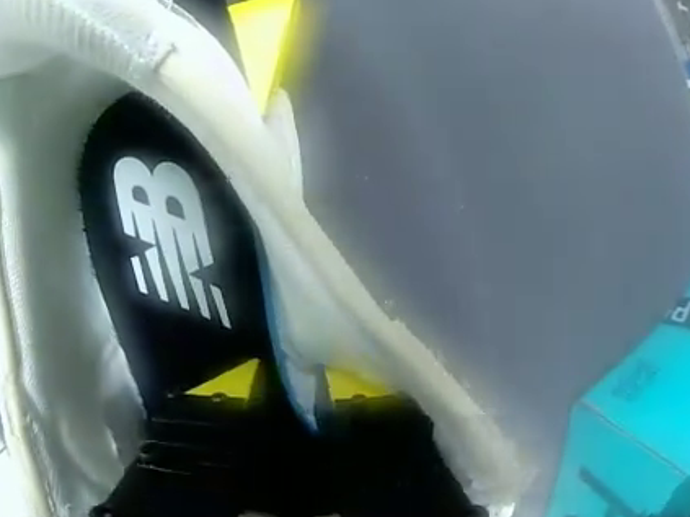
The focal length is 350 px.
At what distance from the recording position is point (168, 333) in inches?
4.22

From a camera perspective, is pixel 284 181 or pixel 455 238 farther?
pixel 455 238

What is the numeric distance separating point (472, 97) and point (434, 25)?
4.0 centimetres

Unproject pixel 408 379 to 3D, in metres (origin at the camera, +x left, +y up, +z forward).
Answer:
(-0.019, -0.034, 0.092)

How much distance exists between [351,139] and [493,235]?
3.20 inches

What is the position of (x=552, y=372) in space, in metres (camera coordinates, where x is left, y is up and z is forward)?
(-0.132, -0.072, 0.179)

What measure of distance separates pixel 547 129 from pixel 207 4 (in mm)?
182

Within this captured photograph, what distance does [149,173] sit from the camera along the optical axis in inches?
3.59

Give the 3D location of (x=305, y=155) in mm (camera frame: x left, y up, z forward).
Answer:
(15, 42, 135)

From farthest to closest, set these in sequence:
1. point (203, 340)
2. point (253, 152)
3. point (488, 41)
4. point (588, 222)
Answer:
point (588, 222) → point (488, 41) → point (203, 340) → point (253, 152)

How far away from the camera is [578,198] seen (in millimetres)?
165

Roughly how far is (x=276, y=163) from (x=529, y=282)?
14.8 centimetres

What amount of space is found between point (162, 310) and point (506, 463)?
228 millimetres

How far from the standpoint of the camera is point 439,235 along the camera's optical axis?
5.93 inches

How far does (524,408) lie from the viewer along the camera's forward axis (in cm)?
17.9

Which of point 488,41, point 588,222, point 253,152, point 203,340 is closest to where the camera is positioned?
point 253,152

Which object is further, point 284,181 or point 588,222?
point 588,222

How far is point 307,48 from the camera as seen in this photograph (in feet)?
0.421

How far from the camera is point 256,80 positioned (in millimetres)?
84

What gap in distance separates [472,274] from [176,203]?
0.130 m

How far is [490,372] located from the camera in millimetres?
168

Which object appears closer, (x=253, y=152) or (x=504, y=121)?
(x=253, y=152)

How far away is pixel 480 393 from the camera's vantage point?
169mm
